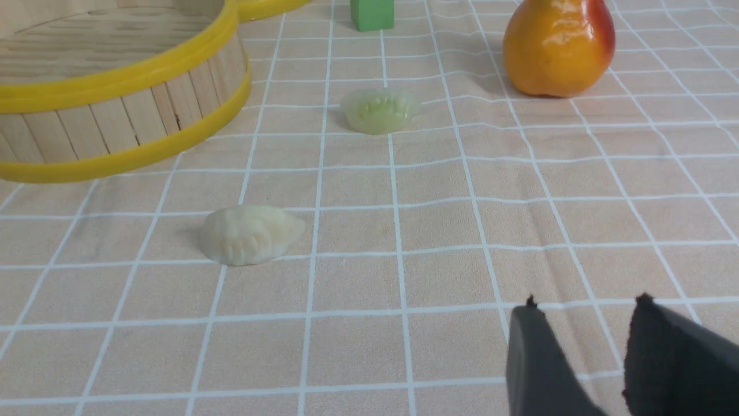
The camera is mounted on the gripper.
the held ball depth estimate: Held ball not found.
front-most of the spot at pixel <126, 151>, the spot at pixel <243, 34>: The spot at pixel <126, 151>.
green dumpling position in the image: <379, 110>
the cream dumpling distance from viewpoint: 283 mm.
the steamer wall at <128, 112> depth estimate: 327 mm.
